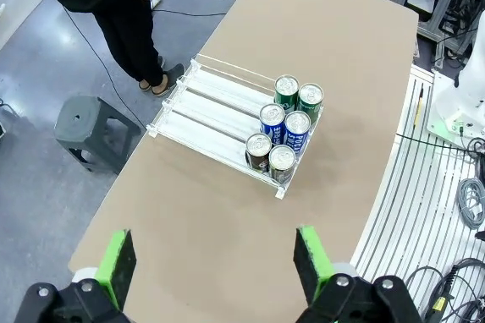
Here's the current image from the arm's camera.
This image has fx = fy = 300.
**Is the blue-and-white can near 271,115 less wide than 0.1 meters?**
yep

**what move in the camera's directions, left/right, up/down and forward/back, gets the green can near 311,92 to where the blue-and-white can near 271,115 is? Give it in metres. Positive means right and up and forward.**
(-0.087, -0.049, -0.004)

